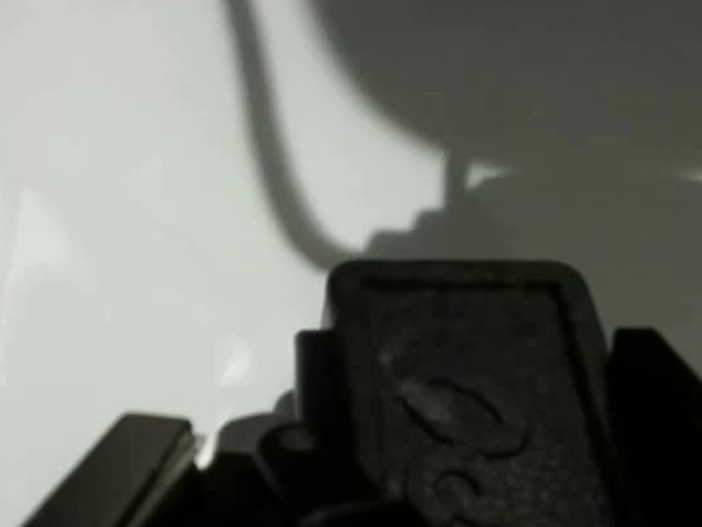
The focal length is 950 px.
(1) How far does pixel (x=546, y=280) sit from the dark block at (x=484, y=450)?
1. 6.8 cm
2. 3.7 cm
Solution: 2
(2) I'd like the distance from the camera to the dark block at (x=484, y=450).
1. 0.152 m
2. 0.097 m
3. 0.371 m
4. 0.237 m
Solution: 1
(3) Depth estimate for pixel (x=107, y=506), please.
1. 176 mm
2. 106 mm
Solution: 2
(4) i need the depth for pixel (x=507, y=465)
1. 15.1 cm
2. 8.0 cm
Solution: 1
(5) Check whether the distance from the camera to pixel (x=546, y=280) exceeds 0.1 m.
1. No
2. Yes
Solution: 2
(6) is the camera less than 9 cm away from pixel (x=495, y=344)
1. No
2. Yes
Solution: 1
